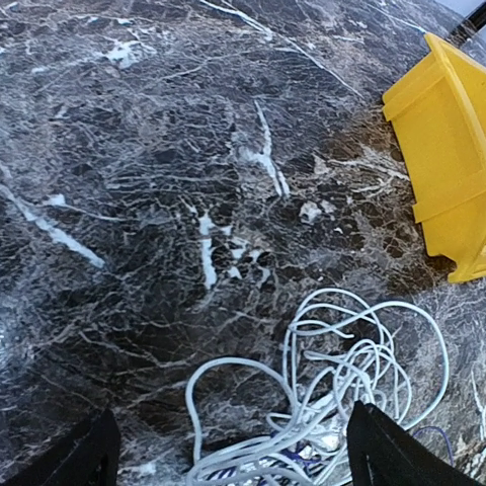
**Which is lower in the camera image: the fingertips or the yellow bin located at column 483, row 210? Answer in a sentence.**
In the camera image, the fingertips appear lower than the yellow bin located at column 483, row 210.

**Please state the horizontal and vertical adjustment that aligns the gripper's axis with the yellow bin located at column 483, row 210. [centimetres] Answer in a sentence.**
It needs 15.5 cm to the right and 3.6 cm up.

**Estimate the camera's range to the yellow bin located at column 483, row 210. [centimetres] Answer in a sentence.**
I'd say 17.3 cm.

